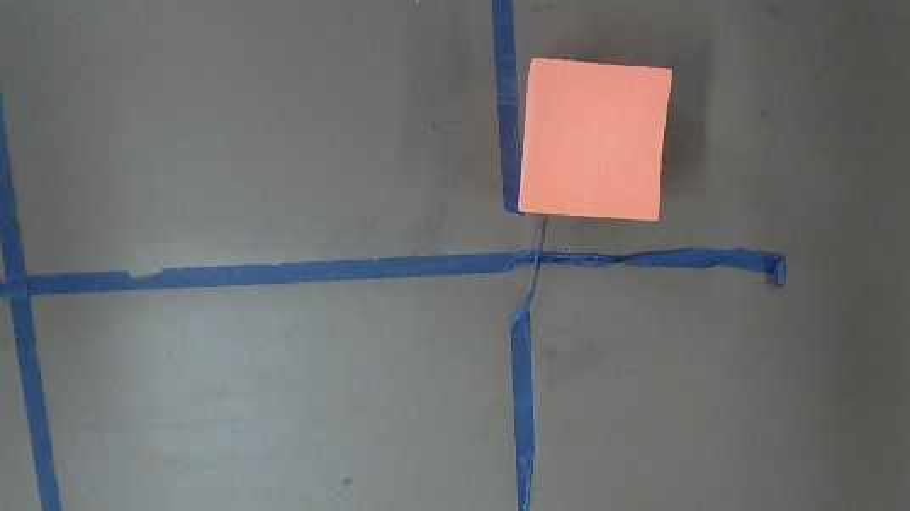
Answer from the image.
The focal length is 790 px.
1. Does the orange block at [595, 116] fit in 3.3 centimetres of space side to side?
no
